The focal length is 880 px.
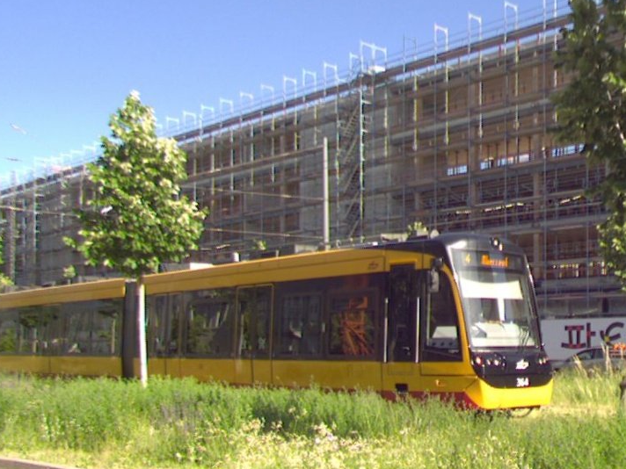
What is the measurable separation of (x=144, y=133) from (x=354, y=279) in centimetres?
433

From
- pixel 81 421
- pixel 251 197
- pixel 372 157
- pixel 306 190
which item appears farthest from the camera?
pixel 251 197

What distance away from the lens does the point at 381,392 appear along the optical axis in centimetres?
1578

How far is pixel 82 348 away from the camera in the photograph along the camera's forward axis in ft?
89.8

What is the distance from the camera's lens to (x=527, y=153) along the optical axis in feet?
198

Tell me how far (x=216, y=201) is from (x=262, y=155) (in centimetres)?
571

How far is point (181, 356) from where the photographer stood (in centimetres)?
2218

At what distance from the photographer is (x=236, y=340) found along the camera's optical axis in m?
20.9

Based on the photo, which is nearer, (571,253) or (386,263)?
(386,263)

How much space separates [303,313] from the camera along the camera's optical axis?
18.0m

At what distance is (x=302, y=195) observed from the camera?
73034 mm

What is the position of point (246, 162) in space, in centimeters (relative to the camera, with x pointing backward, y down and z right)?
(-8008, -593, -545)

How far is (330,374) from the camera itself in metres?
16.9

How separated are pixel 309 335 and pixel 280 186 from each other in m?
54.9

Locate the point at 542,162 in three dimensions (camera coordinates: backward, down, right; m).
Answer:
(-51.26, -4.24, 13.54)

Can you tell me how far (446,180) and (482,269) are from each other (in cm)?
4152

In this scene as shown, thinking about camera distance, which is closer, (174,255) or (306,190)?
(174,255)

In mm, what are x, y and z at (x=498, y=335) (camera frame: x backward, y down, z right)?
(-16216, 1833, 3480)

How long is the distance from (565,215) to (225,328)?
45073mm

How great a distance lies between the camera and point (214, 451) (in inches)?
399

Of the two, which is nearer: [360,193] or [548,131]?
[548,131]

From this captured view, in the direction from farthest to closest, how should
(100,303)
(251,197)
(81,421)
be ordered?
1. (251,197)
2. (100,303)
3. (81,421)

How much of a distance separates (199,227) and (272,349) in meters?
4.03
